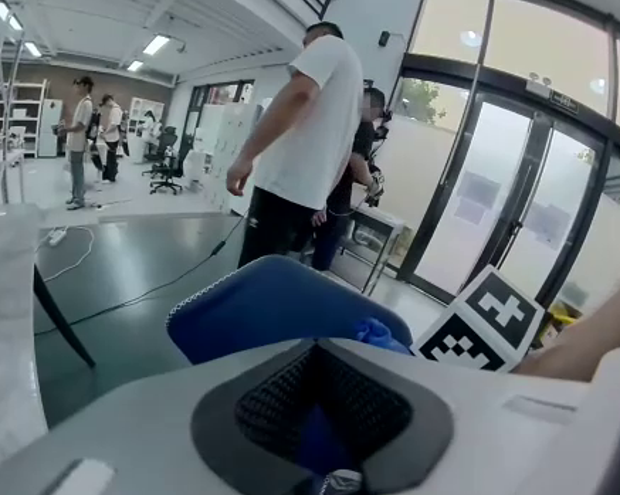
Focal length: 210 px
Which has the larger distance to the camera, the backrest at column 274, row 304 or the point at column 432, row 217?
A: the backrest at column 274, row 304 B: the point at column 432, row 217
B
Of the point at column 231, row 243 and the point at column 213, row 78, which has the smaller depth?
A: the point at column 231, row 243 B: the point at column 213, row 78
A
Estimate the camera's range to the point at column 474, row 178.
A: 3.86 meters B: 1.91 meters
B
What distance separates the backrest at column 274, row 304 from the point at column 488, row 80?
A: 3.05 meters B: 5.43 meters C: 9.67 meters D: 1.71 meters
A
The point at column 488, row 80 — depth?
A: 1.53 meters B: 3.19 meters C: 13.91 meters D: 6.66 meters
A
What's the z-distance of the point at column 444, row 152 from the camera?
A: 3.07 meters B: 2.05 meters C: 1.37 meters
B
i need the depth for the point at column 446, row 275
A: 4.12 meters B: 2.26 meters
B
